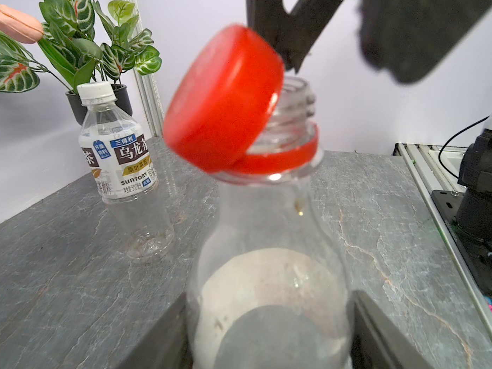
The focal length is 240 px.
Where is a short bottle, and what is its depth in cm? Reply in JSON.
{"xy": [118, 154], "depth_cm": 24.8}
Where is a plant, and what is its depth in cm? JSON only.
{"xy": [6, 65], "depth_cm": 34.5}
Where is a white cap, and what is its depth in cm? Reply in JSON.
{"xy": [95, 92], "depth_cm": 23.4}
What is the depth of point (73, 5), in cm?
32.7
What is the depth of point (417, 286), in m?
0.28
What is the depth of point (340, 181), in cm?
47.4
